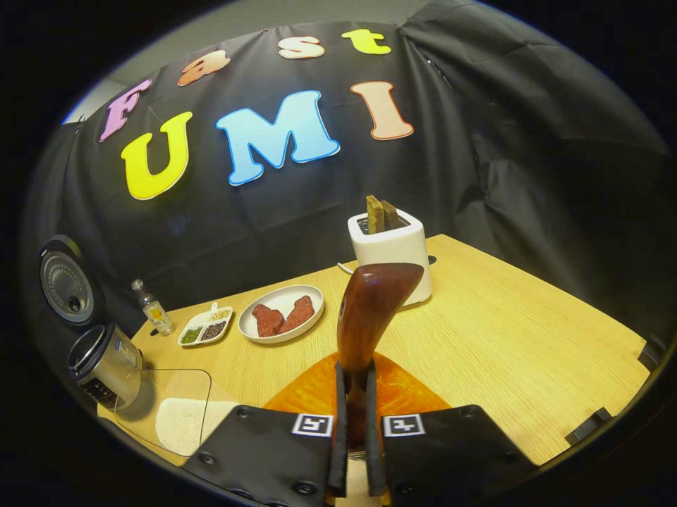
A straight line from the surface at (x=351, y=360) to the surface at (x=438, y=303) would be 336mm long.
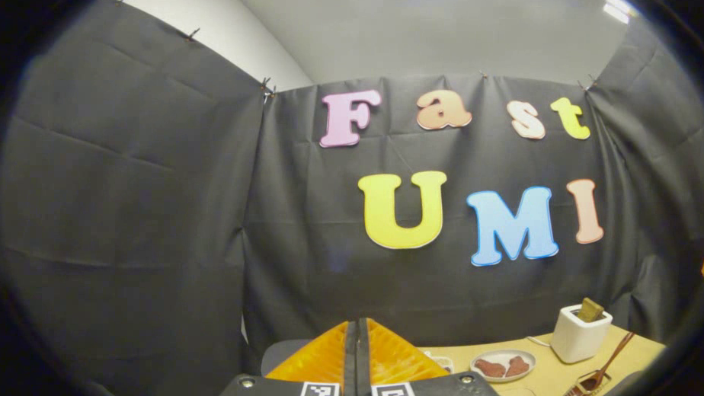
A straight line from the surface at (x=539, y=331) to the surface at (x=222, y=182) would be 1633mm long.
